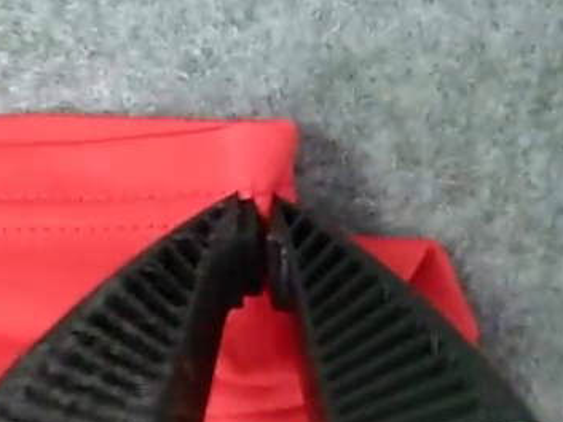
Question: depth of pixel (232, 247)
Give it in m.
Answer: 0.121

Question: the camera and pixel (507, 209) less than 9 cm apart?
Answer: No.

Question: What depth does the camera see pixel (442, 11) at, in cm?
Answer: 12.8

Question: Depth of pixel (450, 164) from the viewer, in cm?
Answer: 13.2

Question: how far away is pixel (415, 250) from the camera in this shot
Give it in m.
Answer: 0.129

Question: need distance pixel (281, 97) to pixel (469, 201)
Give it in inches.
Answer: 1.6

